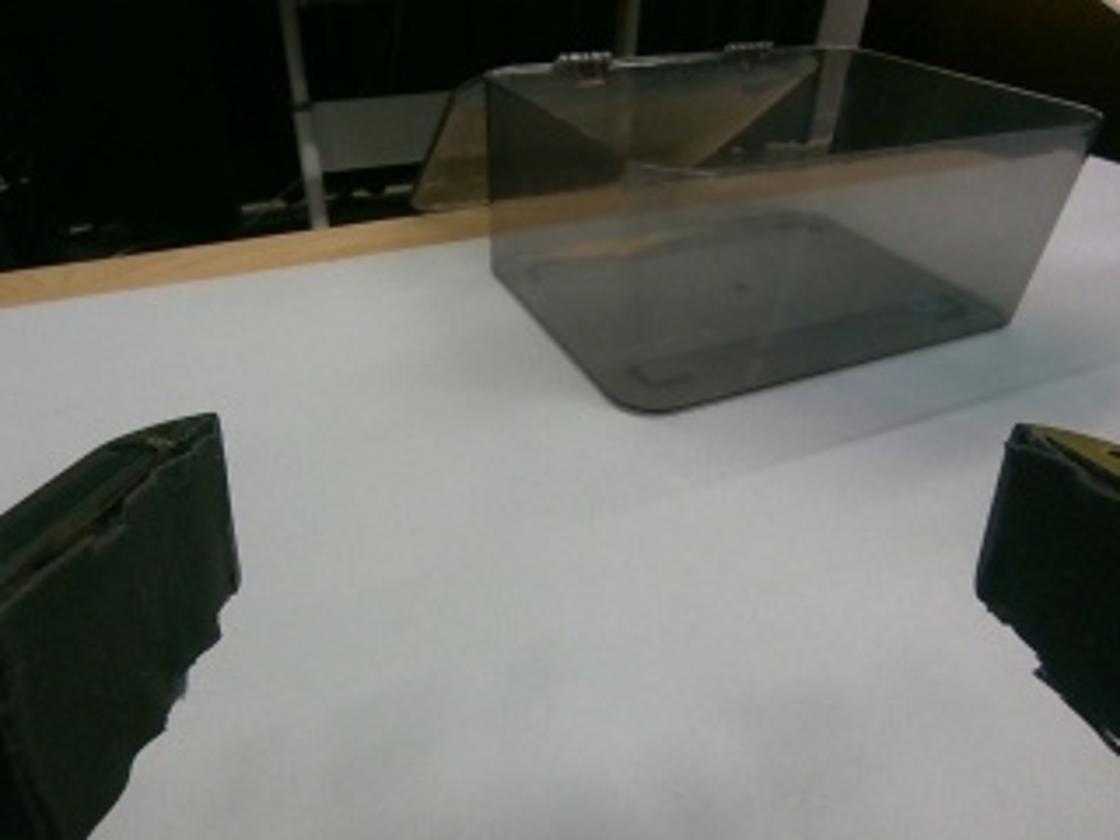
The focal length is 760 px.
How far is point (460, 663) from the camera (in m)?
0.21
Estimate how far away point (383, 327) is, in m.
0.36
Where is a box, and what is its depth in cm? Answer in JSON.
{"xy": [771, 211], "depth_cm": 26.8}
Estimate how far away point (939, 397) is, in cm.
32.2
